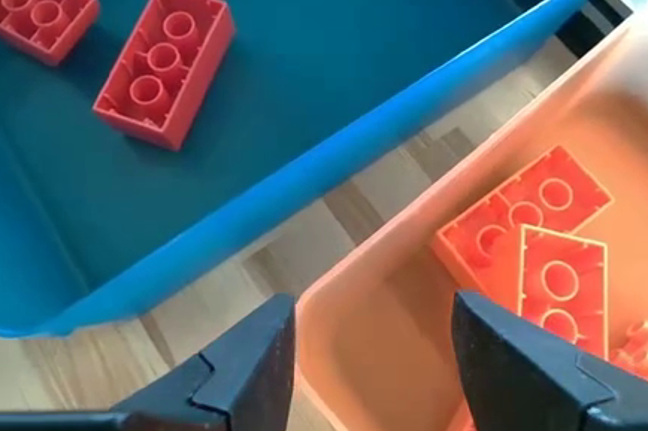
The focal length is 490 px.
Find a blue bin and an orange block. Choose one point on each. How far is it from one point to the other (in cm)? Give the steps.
Blue bin: at (79, 219), depth ≈ 20.8 cm
Orange block: at (551, 197), depth ≈ 19.1 cm
Offset across the image ≈ 19.6 cm
Depth offset = 20.8 − 19.1 = 1.7 cm
Distance = √(offset across the image² + depth offset²) = √(19.6² + 1.7²) = 19.7 cm
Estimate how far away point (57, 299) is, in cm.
17.2
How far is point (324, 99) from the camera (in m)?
0.227
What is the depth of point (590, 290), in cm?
16.1
